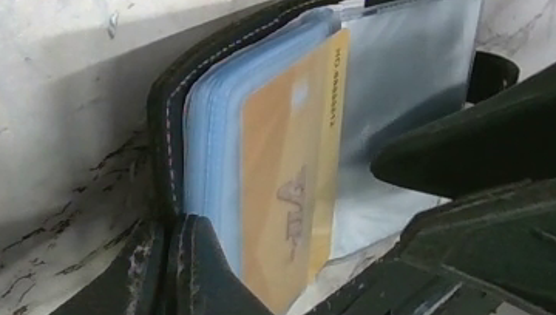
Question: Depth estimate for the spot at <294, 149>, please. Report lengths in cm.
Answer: 18.1cm

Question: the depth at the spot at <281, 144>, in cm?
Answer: 17.4cm

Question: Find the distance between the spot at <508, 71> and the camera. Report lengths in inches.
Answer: 10.5in

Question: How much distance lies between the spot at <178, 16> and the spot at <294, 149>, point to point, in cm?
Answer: 4.9cm

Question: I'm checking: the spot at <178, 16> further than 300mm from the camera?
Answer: No

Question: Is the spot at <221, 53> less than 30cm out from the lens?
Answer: Yes

